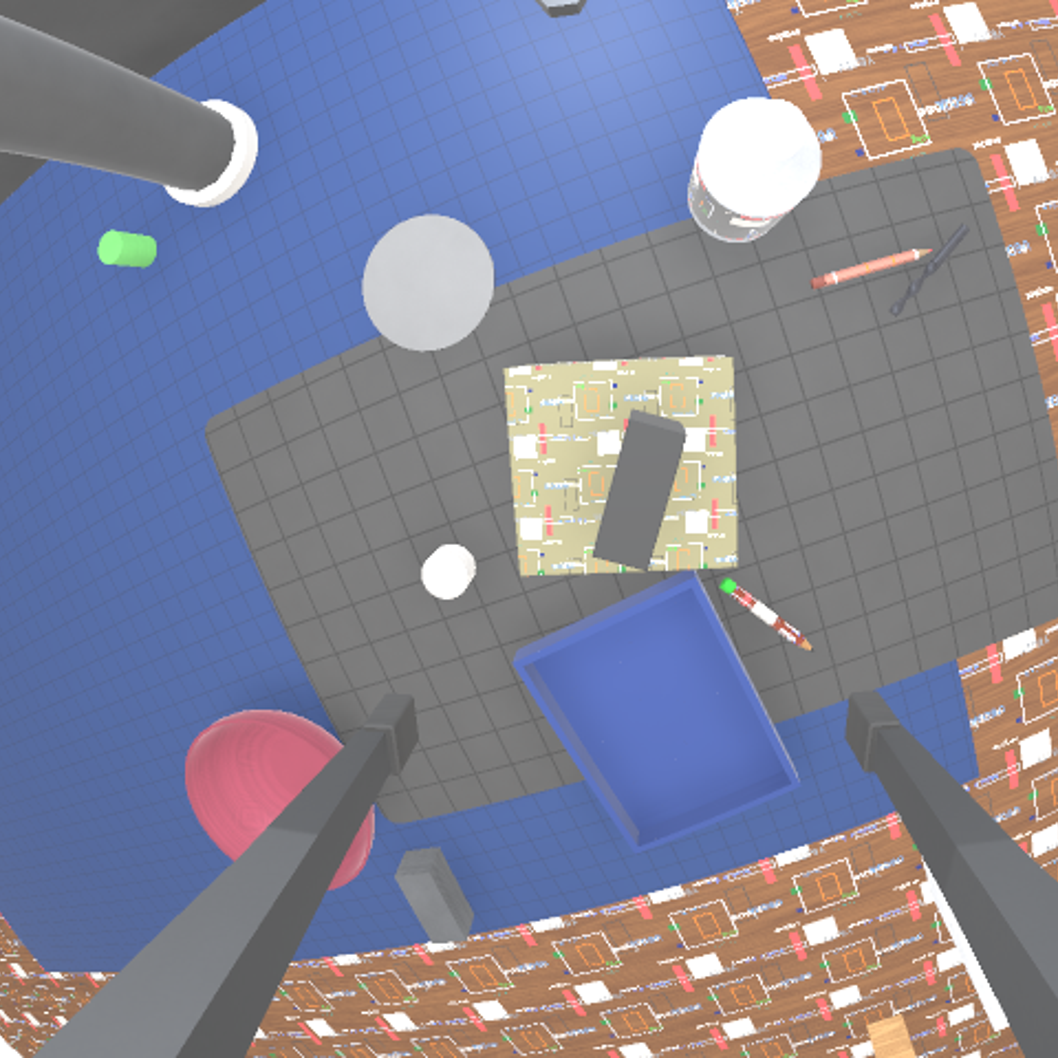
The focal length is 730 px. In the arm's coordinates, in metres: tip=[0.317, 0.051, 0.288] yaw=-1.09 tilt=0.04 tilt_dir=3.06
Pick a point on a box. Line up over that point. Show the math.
Box: at (640, 490)
Spot straight below the gripper: (640, 481)
Gap right in the image ≈ -0.001 m
Gap up in the image ≈ -0.005 m
Image right, in the arm's axes = (cos(yaw), sin(yaw)) = (cos(-1.09), sin(-1.09)) = (0.462, -0.887)
Image up, in the arm's axes = (-sin(yaw), cos(yaw)) = (0.887, 0.462)
Move = gap right × image right + gap up × image up = -0.001 × (0.462, -0.887) + (-0.005) × (0.887, 0.462) = (-0.005, -0.001) m
Target = tip + move = (0.317, 0.051) + (-0.005, -0.001) = (0.312, 0.050) m
Length of the move = √((-0.005)² + (-0.001)²) = 0.005 m
Lined up already (within 0.02 m)? 0.005 < 0.02, so yes
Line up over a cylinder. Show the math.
Cylinder: at (448, 571)
Spot straight below the gripper: (640, 481)
Gap right in the image ≈ -0.144 m
Gap up in the image ≈ -0.093 m
Image right, in the arm's axes = (cos(yaw), sin(yaw)) = (cos(-1.09), sin(-1.09)) = (0.462, -0.887)
Image up, in the arm's axes = (-sin(yaw), cos(yaw)) = (0.887, 0.462)
Move = gap right × image right + gap up × image up = -0.144 × (0.462, -0.887) + (-0.093) × (0.887, 0.462) = (-0.149, 0.085) m
Target = tip + move = (0.317, 0.051) + (-0.149, 0.085) = (0.168, 0.136) m
Length of the move = √((-0.149)² + 0.085²) = 0.172 m
Lined up already (within 0.02 m)? 0.172 ≥ 0.02, so no
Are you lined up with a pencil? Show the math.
Pencil: at (765, 613)
Spot straight below the gripper: (640, 481)
Gap right in the image ≈ 0.096 m
Gap up in the image ≈ -0.131 m
Image right, in the arm's axes = (cos(yaw), sin(yaw)) = (cos(-1.09), sin(-1.09)) = (0.462, -0.887)
Image up, in the arm's axes = (-sin(yaw), cos(yaw)) = (0.887, 0.462)
Move = gap right × image right + gap up × image up = 0.096 × (0.462, -0.887) + (-0.131) × (0.887, 0.462) = (-0.072, -0.146) m
Target = tip + move = (0.317, 0.051) + (-0.072, -0.146) = (0.245, -0.095) m
Length of the move = √((-0.072)² + (-0.146)²) = 0.163 m
Lined up (within 0.02 m)? 0.163 ≥ 0.02, so no
